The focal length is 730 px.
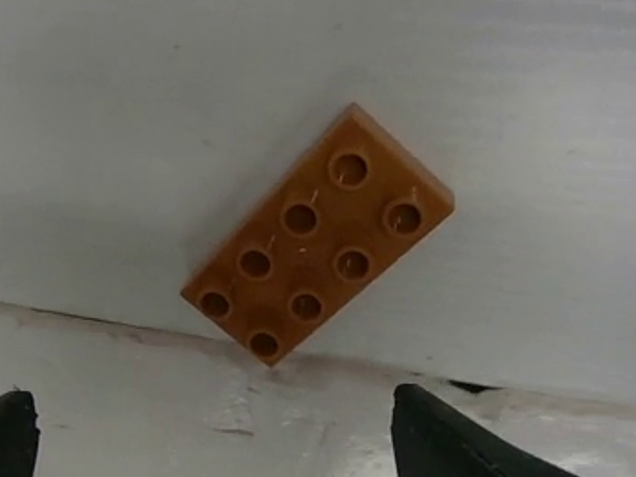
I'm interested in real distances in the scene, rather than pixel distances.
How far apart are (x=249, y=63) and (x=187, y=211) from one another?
40 millimetres

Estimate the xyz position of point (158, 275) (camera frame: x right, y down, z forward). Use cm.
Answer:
(-4.3, 1.0, 19.0)

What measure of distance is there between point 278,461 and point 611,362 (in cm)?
9.5

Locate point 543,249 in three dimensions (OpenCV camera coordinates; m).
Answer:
(0.051, 0.003, 0.173)

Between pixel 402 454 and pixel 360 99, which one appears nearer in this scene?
pixel 402 454

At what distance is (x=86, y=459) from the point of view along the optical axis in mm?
222

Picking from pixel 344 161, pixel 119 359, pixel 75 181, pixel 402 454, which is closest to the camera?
pixel 402 454

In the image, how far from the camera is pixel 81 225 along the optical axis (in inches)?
7.32

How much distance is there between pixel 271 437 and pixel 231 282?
56 millimetres

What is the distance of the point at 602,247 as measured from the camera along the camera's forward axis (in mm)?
171

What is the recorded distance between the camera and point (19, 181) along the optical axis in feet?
0.60

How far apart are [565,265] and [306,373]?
0.232ft

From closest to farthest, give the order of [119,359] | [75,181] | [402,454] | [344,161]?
[402,454] → [344,161] → [75,181] → [119,359]

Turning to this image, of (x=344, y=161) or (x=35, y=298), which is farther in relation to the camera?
(x=35, y=298)

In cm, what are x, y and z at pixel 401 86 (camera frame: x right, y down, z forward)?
(1.7, -3.2, 16.1)

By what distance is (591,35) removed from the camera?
0.499 feet

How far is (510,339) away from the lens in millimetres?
184

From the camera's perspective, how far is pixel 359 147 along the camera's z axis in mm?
157

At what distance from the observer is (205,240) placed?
183mm

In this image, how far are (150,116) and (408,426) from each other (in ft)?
0.30

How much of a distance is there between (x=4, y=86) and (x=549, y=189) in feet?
0.42

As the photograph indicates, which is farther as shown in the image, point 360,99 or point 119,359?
point 119,359

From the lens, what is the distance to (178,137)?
0.564 feet
